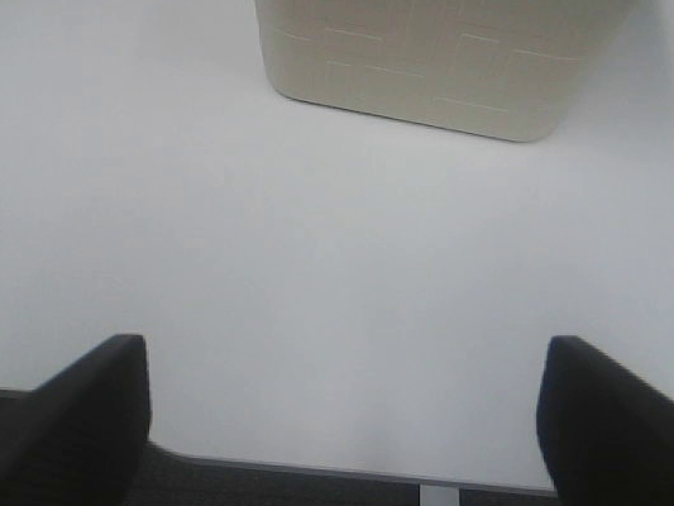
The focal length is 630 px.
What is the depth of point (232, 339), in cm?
29.9
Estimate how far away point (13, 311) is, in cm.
29.9
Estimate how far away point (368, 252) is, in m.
0.34
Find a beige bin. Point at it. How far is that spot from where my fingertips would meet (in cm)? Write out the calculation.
Where the fingertips would meet: at (346, 380), depth ≈ 12.0 cm
Beige bin: at (458, 36), depth ≈ 31.5 cm
Ahead = object depth - fingertip depth = 31.5 - 12.0 = 19.5 cm
Right of the fingertips ≈ 5.6 cm
Down from the fingertips ≈ -12.1 cm
Distance = √(ahead² + right² + down²) = √(19.5² + 5.6² + (-12.1)²) = 23.6 cm
